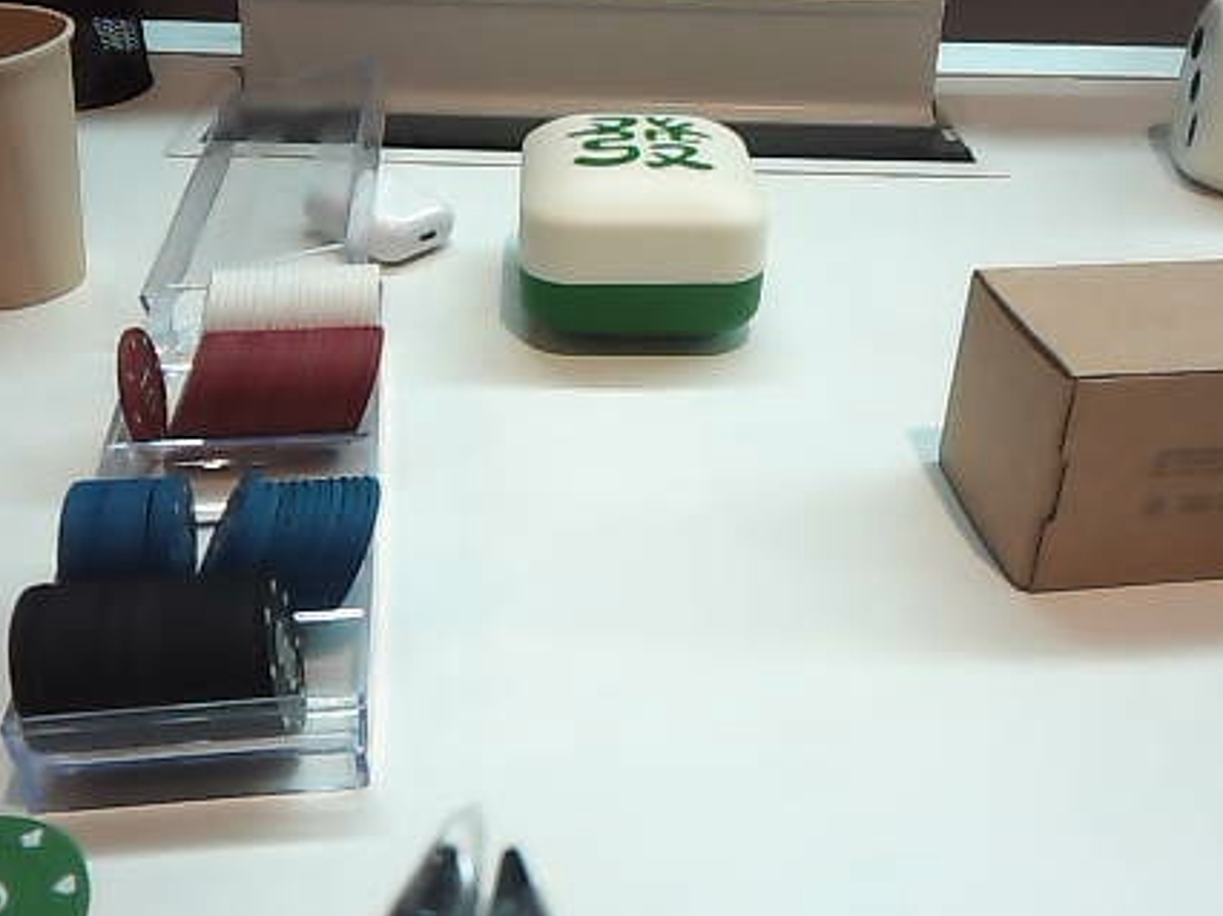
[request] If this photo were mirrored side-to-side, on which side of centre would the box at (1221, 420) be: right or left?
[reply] left
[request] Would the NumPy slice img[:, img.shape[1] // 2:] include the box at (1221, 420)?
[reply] yes
